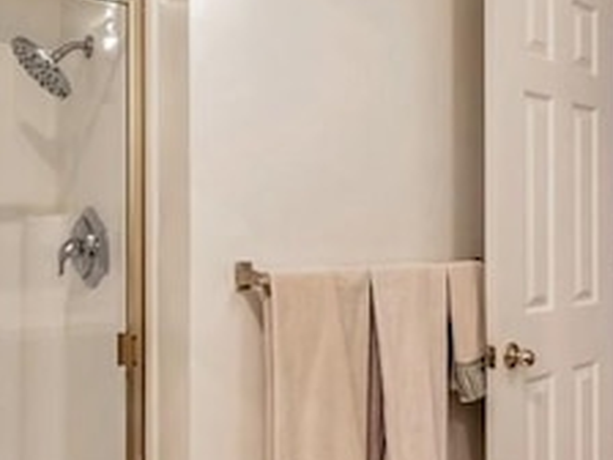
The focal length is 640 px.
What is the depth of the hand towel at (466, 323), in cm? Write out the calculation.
Edges: (464, 260), (470, 403)
True size ≈ 36.5 cm
Size in the image = √((470 - 464)² + (403 - 260)²) = 143 px
Depth = focal length × true size / size in the image = 640 × 36.5 / 143 = 163.4 cm
